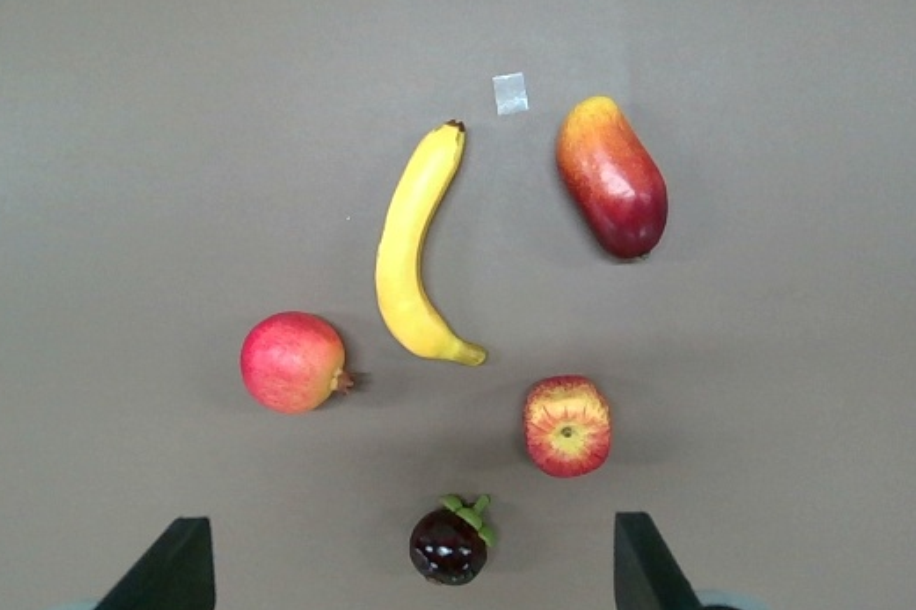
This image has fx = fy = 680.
### Which horizontal direction in the image must a gripper holding the apple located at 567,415 go to deliver it to the banana, right or left? Return JSON.
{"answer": "left"}

### Trimming the image upward from its lower edge, which of the apple or the banana is the last to be trimmed off? Return JSON.
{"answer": "the banana"}

### Which way, right or left, should the view swing so the shot moves off the red-yellow fruit located at 609,173 and onto the banana? Return JSON.
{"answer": "left"}

### If the red-yellow fruit located at 609,173 swapped spots with whatever lies at the centre of the frame, would the centre item head left or right? Return JSON.
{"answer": "right"}

### Reading the picture as a north-up map, is the red-yellow fruit located at 609,173 further south than the apple? Return JSON.
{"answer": "no"}

